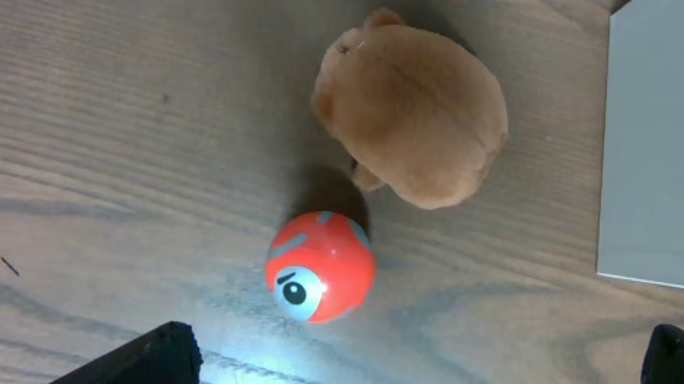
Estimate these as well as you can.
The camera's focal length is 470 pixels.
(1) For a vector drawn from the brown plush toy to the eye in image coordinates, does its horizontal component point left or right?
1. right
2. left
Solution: 2.
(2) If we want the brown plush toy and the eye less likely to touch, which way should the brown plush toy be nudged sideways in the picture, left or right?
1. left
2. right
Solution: 2.
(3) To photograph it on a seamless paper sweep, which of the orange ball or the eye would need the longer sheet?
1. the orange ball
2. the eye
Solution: 1.
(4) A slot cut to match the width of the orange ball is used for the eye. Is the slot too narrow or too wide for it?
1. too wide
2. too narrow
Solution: 1.
